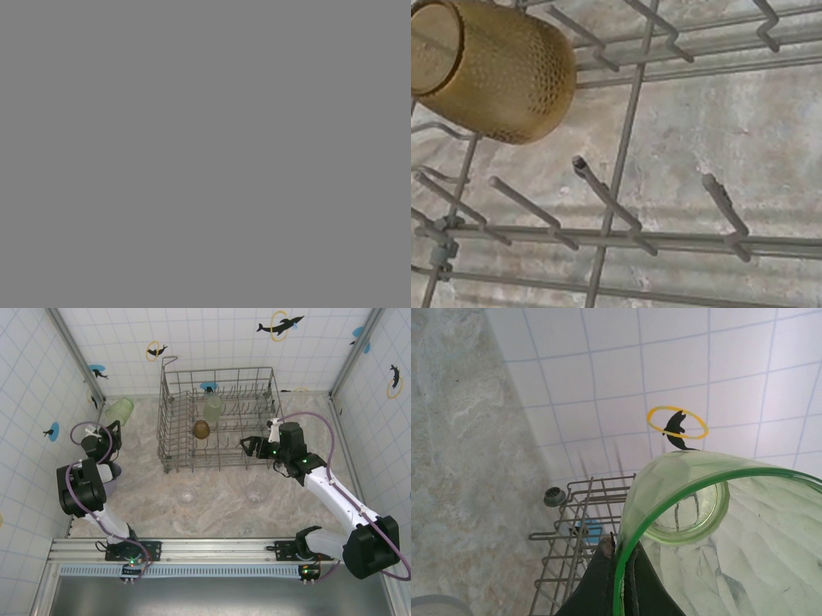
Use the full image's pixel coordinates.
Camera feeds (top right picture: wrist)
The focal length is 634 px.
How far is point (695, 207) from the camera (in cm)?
32.7
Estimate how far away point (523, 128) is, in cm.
33.7
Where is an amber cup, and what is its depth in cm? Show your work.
Position in the image: (484, 67)
Opposite edges: (459, 125), (507, 6)
Span in the image = √((507 - 459)² + (125 - 6)²) = 128 px
True span ≈ 6.4 cm
Depth = focal length × true span / span in the image = 634 × 6.4 / 128 = 31.7 cm
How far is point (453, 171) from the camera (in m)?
0.441
